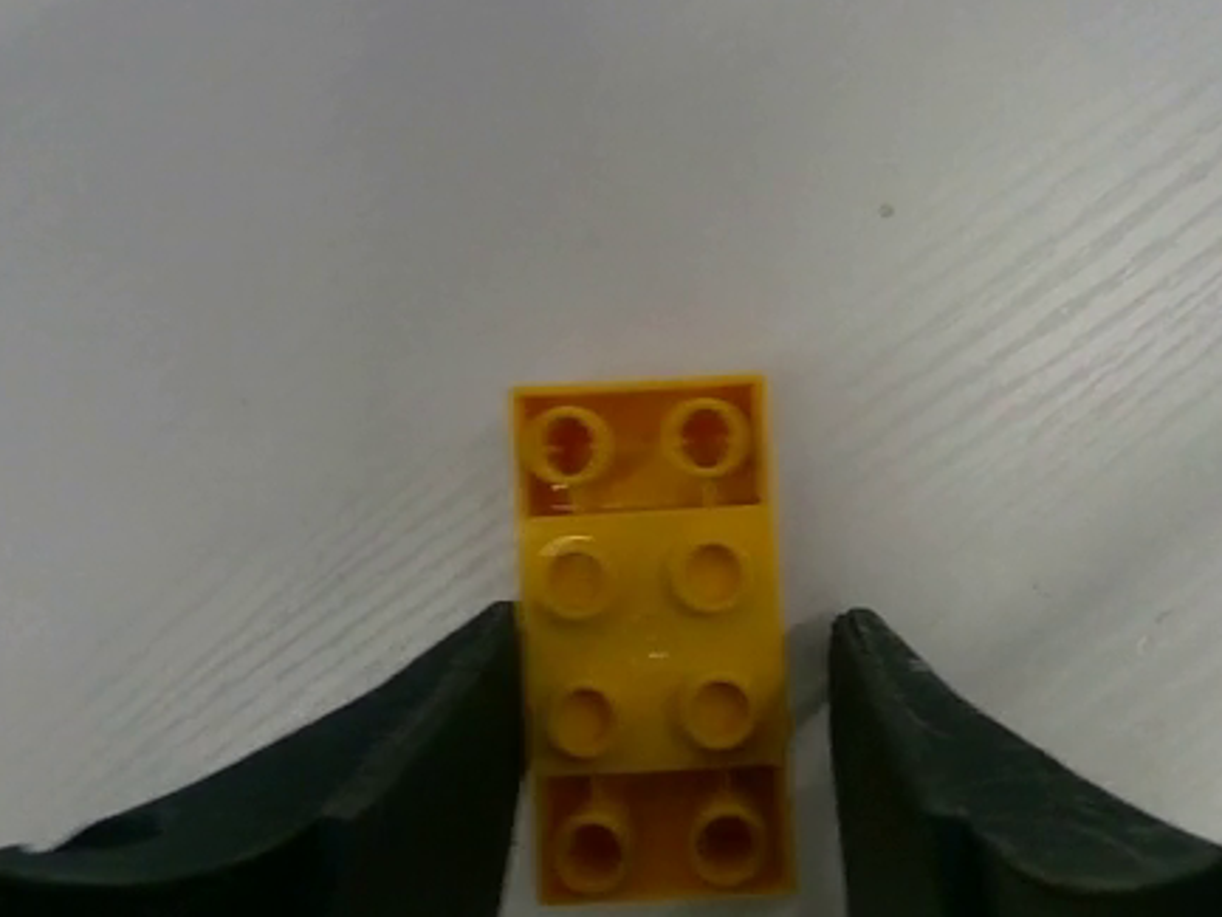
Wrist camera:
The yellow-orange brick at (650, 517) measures 3.1 centimeters across.
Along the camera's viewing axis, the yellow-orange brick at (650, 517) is 13.1 centimeters out.
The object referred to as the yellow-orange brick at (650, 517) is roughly 6.4 centimeters long.
